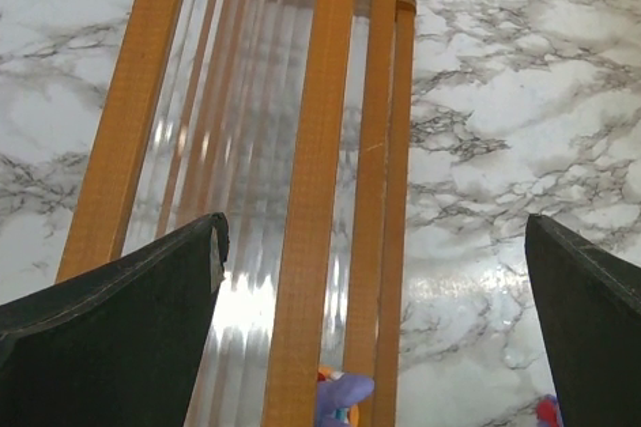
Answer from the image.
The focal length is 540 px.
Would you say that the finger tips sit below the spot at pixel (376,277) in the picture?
No.
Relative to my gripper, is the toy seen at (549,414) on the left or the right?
Right.
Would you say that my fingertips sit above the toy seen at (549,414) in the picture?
Yes.
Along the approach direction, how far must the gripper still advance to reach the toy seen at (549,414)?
5.3 centimetres.
